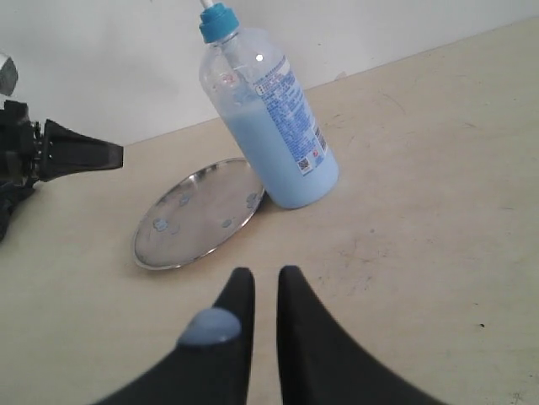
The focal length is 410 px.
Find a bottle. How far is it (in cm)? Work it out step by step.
Position in the image: (251, 86)
Endpoints: (224, 121), (295, 77)
Span in the image = √((295 - 224)² + (121 - 77)²) = 84 px
True span ≈ 5.5 cm
Depth = focal length · true span / span in the image = 410 · 5.5 / 84 = 26.8 cm
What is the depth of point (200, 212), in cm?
37.6
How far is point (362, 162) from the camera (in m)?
0.320
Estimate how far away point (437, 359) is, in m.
0.178
